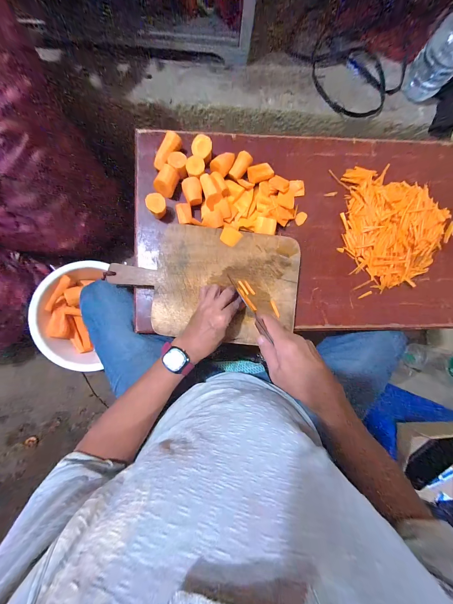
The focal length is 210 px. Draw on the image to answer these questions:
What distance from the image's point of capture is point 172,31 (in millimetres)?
485

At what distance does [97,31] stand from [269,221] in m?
0.548

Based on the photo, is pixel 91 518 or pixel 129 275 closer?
pixel 91 518

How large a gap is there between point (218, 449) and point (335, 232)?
489 mm

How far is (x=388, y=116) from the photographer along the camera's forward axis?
58.2 cm

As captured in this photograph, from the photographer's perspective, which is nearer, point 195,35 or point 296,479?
point 296,479

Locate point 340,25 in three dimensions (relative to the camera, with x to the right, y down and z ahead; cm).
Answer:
(29.1, -70.5, 53.3)

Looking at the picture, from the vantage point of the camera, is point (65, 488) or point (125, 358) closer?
point (65, 488)

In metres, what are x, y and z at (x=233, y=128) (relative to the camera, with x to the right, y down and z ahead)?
(0.020, -0.494, 0.594)

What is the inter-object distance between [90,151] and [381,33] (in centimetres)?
78.9

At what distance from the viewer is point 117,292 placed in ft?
1.529

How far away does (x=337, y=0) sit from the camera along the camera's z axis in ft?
1.661

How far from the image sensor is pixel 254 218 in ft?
1.478

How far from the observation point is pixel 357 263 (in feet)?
1.585

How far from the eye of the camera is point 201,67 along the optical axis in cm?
52.8

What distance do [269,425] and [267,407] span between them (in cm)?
4.5

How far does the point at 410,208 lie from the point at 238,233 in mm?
345

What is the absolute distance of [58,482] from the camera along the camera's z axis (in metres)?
0.251

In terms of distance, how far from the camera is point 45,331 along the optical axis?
0.684m

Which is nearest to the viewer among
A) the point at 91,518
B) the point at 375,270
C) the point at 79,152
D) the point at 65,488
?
the point at 91,518

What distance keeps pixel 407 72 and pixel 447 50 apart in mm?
70

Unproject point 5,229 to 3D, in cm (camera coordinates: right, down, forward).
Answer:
(-58.4, -19.2, 55.4)

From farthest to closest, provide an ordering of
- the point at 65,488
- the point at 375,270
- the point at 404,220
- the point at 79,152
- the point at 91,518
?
the point at 79,152 > the point at 375,270 > the point at 404,220 > the point at 65,488 > the point at 91,518
